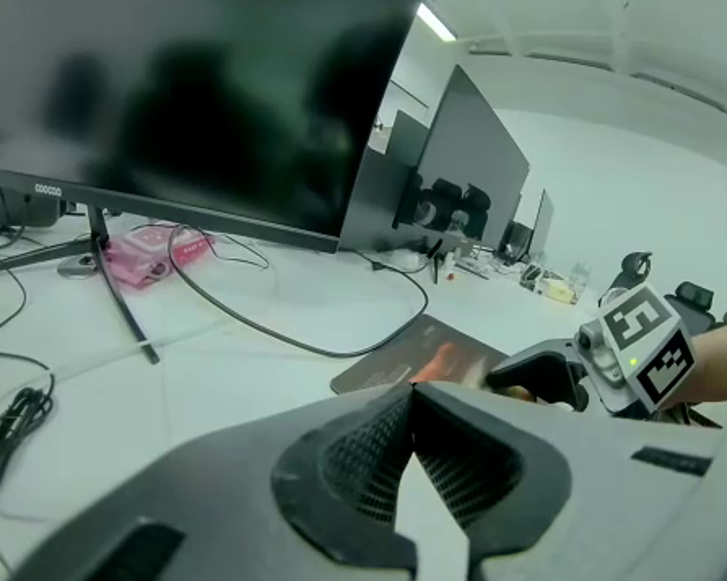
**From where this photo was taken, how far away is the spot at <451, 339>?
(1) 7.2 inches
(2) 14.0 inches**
(2)

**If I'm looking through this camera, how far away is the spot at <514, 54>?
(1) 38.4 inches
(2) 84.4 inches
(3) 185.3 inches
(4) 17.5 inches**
(2)

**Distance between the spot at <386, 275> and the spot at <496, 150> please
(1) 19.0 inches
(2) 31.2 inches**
(1)

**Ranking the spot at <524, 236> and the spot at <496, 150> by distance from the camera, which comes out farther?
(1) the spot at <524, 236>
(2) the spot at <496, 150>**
(1)

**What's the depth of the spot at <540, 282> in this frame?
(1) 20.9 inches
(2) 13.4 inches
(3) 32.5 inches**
(3)

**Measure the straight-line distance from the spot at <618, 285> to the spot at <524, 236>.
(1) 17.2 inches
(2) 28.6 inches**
(2)

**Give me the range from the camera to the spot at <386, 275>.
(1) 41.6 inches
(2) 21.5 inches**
(2)

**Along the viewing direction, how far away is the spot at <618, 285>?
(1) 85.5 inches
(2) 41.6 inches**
(2)

